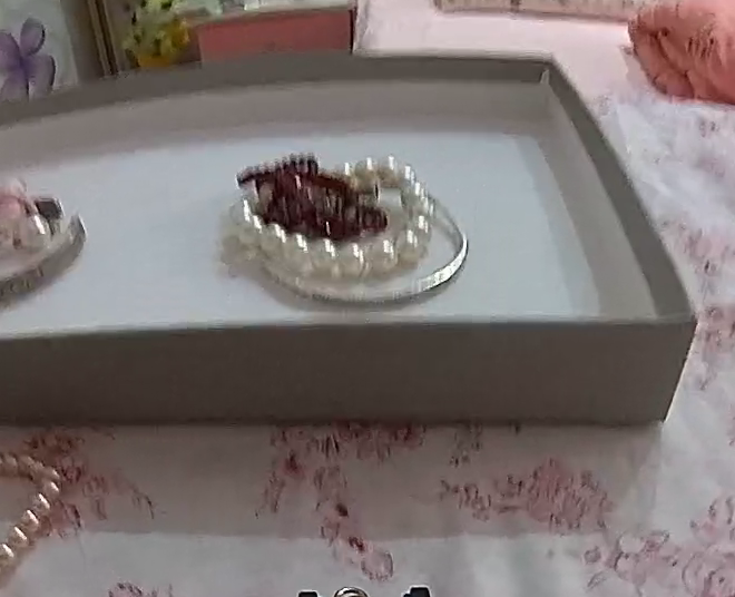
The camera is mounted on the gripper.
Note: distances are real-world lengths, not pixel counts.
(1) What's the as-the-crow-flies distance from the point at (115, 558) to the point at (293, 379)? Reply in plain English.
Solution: The real-world distance between the point at (115, 558) and the point at (293, 379) is approximately 61 mm.
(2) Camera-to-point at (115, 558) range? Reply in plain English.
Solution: The point at (115, 558) appears at a camera distance of 146 mm.
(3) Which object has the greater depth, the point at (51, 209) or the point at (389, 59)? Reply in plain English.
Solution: Of the point at (51, 209) and the point at (389, 59), the one with the larger depth is the point at (389, 59).
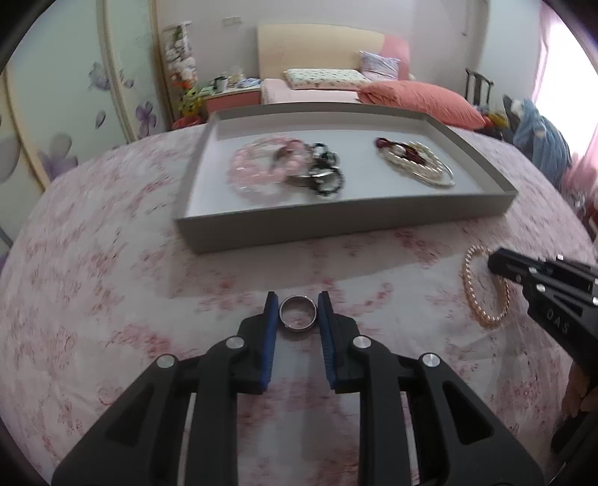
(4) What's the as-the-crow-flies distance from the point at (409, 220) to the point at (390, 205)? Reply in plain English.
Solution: The real-world distance between the point at (409, 220) and the point at (390, 205) is approximately 30 mm.
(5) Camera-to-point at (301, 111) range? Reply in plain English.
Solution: The point at (301, 111) appears at a camera distance of 274 mm.
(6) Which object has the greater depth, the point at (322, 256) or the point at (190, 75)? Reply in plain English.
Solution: Of the point at (322, 256) and the point at (190, 75), the one with the larger depth is the point at (190, 75).
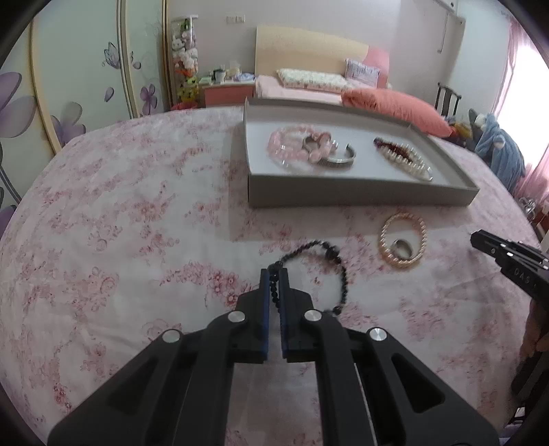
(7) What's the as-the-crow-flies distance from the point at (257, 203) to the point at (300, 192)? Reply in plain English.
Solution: The real-world distance between the point at (257, 203) and the point at (300, 192) is approximately 37 mm.
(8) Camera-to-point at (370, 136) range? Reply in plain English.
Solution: The point at (370, 136) appears at a camera distance of 308 mm.
